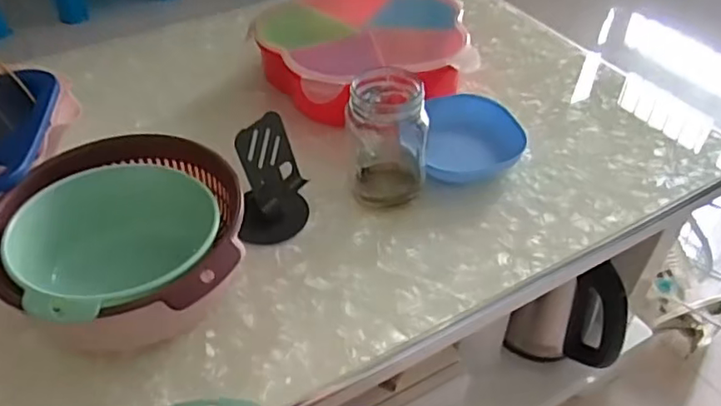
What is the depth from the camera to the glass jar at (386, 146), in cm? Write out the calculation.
Edge pixels: (381, 67), (396, 205)
True size across the view ≈ 14.0 cm
Size in the image = √((396 - 381)² + (205 - 67)²) = 139 px
Focal length ≈ 600 px
Depth = focal length × true size / size in the image = 600 × 14.0 / 139 = 60.4 cm
